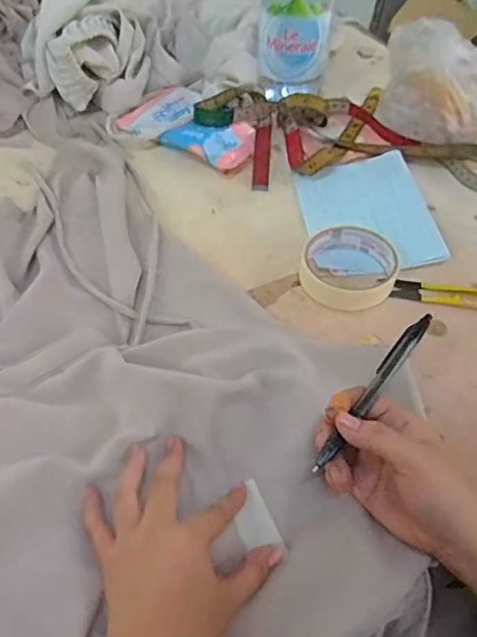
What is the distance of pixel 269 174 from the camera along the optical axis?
611 millimetres

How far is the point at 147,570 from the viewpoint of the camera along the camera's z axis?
29.8 centimetres

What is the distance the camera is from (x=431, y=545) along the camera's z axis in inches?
13.45

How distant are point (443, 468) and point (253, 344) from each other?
0.574 ft

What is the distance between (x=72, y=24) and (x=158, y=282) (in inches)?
14.19

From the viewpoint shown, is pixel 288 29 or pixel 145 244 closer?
pixel 145 244

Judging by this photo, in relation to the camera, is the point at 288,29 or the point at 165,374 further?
the point at 288,29

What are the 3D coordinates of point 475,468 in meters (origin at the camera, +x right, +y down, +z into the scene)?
(0.171, 0.111, 0.401)

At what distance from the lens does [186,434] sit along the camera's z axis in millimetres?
382

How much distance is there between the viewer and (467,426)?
425 mm

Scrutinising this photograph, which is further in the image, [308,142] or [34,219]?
[308,142]

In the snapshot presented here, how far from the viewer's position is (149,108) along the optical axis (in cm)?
69.8

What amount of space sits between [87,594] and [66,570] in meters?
0.020

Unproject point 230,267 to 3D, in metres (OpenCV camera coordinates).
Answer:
(-0.010, -0.047, 0.524)

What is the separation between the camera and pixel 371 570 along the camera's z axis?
336 millimetres

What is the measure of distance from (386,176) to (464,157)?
8.9 cm

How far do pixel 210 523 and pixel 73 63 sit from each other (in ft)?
1.770

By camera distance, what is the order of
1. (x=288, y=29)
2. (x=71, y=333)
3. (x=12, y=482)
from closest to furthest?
1. (x=12, y=482)
2. (x=71, y=333)
3. (x=288, y=29)

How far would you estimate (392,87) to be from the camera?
0.634 meters

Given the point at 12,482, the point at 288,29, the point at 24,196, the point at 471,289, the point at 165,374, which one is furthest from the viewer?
the point at 288,29

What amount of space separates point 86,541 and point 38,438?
0.269 feet

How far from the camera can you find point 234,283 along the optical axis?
1.662ft

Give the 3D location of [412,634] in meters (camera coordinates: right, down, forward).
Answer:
(0.112, 0.205, 0.340)
